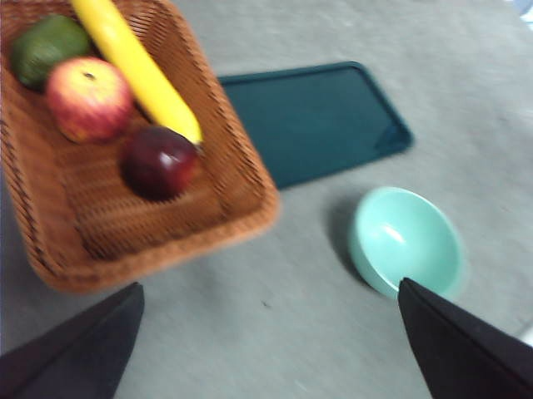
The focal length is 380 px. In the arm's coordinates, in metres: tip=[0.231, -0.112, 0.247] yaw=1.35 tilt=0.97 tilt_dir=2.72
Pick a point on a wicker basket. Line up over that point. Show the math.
Wicker basket: at (247, 218)
Going straight down, the gripper lands at: (195, 387)
Gap right in the picture ~ 0.023 m
Gap up in the picture ~ 0.124 m
Picture right, in the arm's axes = (cos(yaw), sin(yaw)) = (cos(1.35), sin(1.35)) = (0.219, 0.976)
Picture up, in the arm's axes = (-sin(yaw), cos(yaw)) = (-0.976, 0.219)
Move = gap right * picture right + gap up * picture up = 0.023 * (0.219, 0.976) + 0.124 * (-0.976, 0.219) = (-0.116, 0.050) m
New position = tip + move = (0.231, -0.112) + (-0.116, 0.050) = (0.115, -0.062) m
Distance to move = sqrt((-0.116)**2 + 0.050**2) = 0.126 m
Lined up before moving (within 0.02 m)? 0.126 >= 0.02, so no
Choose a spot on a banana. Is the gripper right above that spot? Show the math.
Banana: at (137, 68)
Going straight down, the gripper lands at: (195, 387)
Gap right in the picture ~ -0.093 m
Gap up in the picture ~ 0.262 m
Picture right, in the arm's axes = (cos(yaw), sin(yaw)) = (cos(1.35), sin(1.35)) = (0.219, 0.976)
Picture up, in the arm's axes = (-sin(yaw), cos(yaw)) = (-0.976, 0.219)
Move = gap right * picture right + gap up * picture up = -0.093 * (0.219, 0.976) + 0.262 * (-0.976, 0.219) = (-0.276, -0.033) m
New position = tip + move = (0.231, -0.112) + (-0.276, -0.033) = (-0.045, -0.145) m
Distance to move = sqrt((-0.276)**2 + (-0.033)**2) = 0.278 m
Lined up (within 0.02 m)? 0.278 >= 0.02, so no
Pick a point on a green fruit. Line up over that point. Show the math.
Green fruit: at (46, 46)
Going straight down, the gripper lands at: (195, 387)
Gap right in the picture ~ -0.169 m
Gap up in the picture ~ 0.255 m
Picture right, in the arm's axes = (cos(yaw), sin(yaw)) = (cos(1.35), sin(1.35)) = (0.219, 0.976)
Picture up, in the arm's axes = (-sin(yaw), cos(yaw)) = (-0.976, 0.219)
Move = gap right * picture right + gap up * picture up = -0.169 * (0.219, 0.976) + 0.255 * (-0.976, 0.219) = (-0.286, -0.109) m
New position = tip + move = (0.231, -0.112) + (-0.286, -0.109) = (-0.055, -0.221) m
Distance to move = sqrt((-0.286)**2 + (-0.109)**2) = 0.306 m
Lined up before moving (within 0.02 m)? 0.306 >= 0.02, so no
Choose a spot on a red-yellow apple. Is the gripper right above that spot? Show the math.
Red-yellow apple: at (88, 99)
Going straight down, the gripper lands at: (195, 387)
Gap right in the picture ~ -0.119 m
Gap up in the picture ~ 0.197 m
Picture right, in the arm's axes = (cos(yaw), sin(yaw)) = (cos(1.35), sin(1.35)) = (0.219, 0.976)
Picture up, in the arm's axes = (-sin(yaw), cos(yaw)) = (-0.976, 0.219)
Move = gap right * picture right + gap up * picture up = -0.119 * (0.219, 0.976) + 0.197 * (-0.976, 0.219) = (-0.218, -0.073) m
New position = tip + move = (0.231, -0.112) + (-0.218, -0.073) = (0.013, -0.185) m
Distance to move = sqrt((-0.218)**2 + (-0.073)**2) = 0.230 m
Lined up (within 0.02 m)? 0.230 >= 0.02, so no
